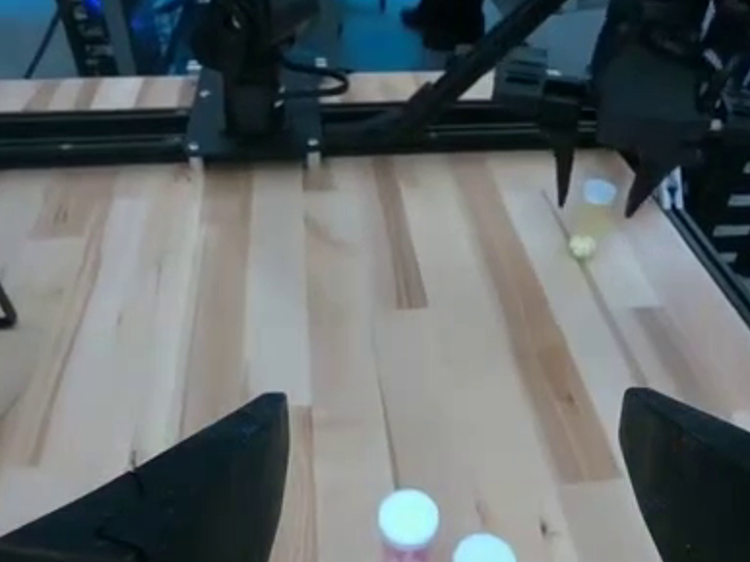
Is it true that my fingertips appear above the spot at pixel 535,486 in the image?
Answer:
yes
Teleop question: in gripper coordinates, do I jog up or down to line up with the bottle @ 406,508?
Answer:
down
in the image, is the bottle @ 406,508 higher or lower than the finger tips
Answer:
lower
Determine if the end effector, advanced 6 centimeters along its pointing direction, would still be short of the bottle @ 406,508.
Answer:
yes
